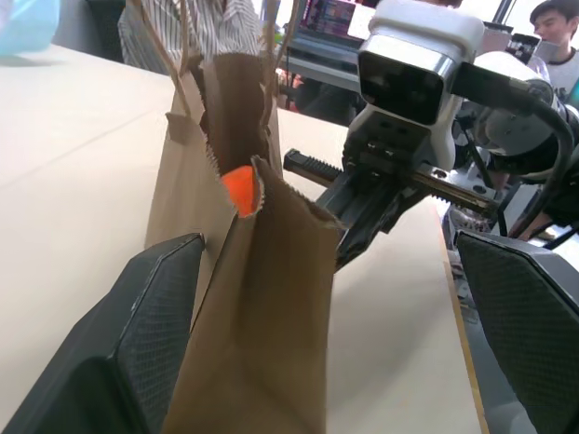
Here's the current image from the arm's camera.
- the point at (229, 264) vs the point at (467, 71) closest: the point at (229, 264)
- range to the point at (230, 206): 98 millimeters
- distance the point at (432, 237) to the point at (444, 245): 16 millimeters
